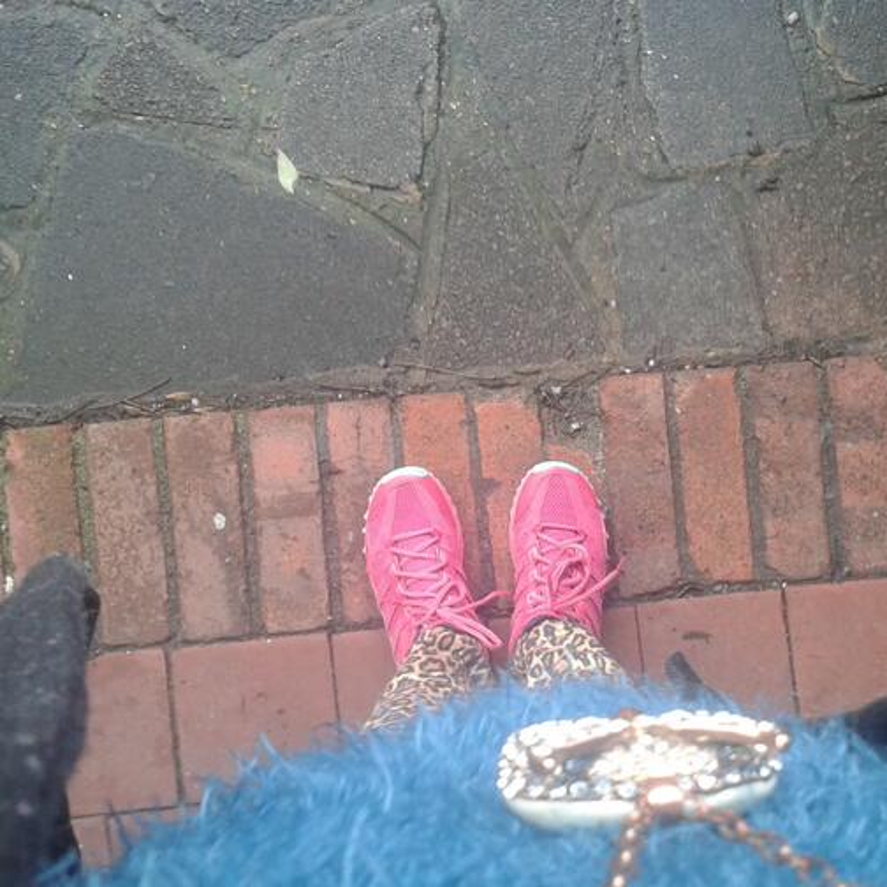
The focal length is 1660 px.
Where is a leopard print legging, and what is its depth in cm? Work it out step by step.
Location: (472, 667)
Edges: (386, 687), (602, 646)
Size in the image = sqrt((602 - 386)^2 + (687 - 646)^2) = 220 px
Real size ≈ 20.6 cm
Distance from the camera = focal length * real size / size in the image = 1660 * 20.6 / 220 = 155.4 cm
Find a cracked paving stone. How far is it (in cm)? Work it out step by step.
Location: (199, 278)
Edges: (34, 271), (410, 289)
Size in the image = sqrt((410 - 34)^2 + (289 - 271)^2) = 376 px
Real size ≈ 37.5 cm
Distance from the camera = focal length * real size / size in the image = 1660 * 37.5 / 376 = 165.6 cm
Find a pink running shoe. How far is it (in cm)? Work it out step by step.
Location: (417, 560)
Edges: (395, 470), (435, 625)
Size in the image = sqrt((435 - 395)^2 + (625 - 470)^2) = 160 px
Real size ≈ 15.6 cm
Distance from the camera = focal length * real size / size in the image = 1660 * 15.6 / 160 = 161.8 cm
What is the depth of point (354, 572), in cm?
164.1
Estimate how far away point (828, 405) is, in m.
1.652
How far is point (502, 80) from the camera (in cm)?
167.2
